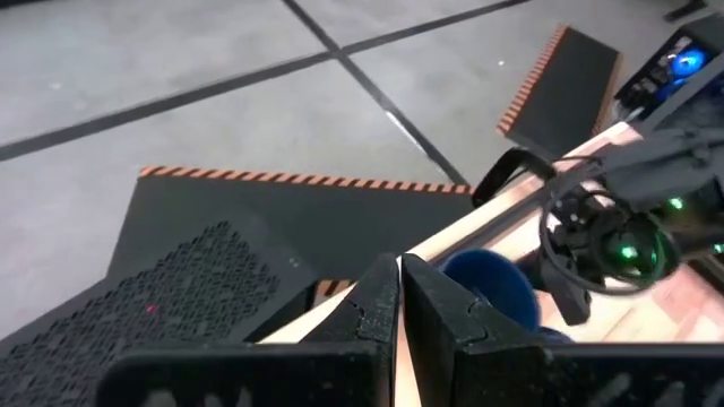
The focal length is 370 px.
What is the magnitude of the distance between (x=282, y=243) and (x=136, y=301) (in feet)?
0.876

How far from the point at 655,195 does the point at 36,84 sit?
2223 millimetres

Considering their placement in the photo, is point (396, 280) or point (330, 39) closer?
point (396, 280)

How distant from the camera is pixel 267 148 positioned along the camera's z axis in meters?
1.657

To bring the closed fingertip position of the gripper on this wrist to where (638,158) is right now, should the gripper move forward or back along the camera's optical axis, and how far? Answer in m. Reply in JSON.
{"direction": "forward", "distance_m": 0.180}

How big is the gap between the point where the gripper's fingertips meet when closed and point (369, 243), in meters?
1.289

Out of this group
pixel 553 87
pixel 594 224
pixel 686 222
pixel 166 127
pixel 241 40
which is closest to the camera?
pixel 686 222

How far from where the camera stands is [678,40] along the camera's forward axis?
2.118 meters

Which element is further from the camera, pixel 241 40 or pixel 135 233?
pixel 241 40

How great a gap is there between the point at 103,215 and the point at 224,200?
17.00 inches

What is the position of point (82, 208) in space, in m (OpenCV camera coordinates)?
(-1.033, 0.008, 1.320)

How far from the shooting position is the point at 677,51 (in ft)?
6.918

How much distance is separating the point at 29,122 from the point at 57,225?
1.842 feet

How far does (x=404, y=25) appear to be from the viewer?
99.30 inches

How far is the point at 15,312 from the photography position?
3.568 ft

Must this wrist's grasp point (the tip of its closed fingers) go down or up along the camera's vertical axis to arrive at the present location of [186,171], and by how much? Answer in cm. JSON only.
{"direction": "up", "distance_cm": 15.8}

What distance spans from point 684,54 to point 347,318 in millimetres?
2842

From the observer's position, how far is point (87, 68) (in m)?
1.730

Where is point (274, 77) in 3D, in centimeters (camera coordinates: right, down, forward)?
(-48.5, -69.0, 195.0)

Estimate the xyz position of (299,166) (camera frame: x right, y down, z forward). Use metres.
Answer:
(-0.293, -0.177, 1.631)

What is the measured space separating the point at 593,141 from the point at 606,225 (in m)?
0.382

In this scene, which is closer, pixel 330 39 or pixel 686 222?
pixel 686 222

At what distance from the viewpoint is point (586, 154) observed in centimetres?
60.6

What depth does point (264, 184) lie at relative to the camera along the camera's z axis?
1.455 meters

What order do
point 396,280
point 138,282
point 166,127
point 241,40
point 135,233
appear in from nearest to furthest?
point 396,280 → point 138,282 → point 135,233 → point 166,127 → point 241,40

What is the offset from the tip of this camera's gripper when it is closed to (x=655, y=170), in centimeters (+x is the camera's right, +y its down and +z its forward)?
(21.4, -4.7, 17.0)

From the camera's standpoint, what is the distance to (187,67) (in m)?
1.865
